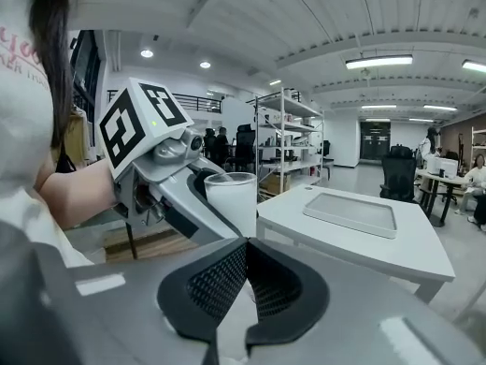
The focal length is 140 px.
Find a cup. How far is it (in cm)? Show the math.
Pixel: (231, 199)
Edge pixels: (211, 204), (256, 204)
Apparent size = 256 − 211 = 45 px
Actual size ≈ 4.7 cm
Depth = focal length × actual size ÷ apparent size = 140 × 4.7 ÷ 45 = 14.6 cm
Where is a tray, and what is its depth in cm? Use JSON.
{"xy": [350, 211], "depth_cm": 49.7}
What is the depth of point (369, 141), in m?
5.368
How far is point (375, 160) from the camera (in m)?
5.346
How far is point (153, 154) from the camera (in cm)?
12.0
